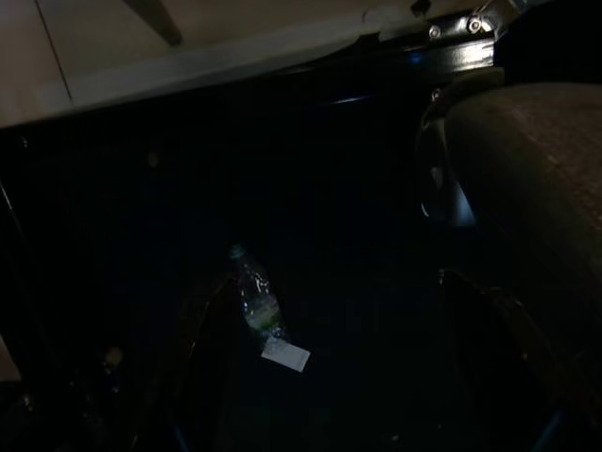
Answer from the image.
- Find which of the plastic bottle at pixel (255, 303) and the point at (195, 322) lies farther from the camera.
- The plastic bottle at pixel (255, 303).
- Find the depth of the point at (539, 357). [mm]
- 69 mm.
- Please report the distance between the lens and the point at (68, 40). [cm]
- 62.5 cm.
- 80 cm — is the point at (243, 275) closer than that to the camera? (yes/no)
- Yes.
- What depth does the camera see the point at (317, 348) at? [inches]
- 25.8 in.
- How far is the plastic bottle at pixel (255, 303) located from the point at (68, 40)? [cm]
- 52.5 cm.
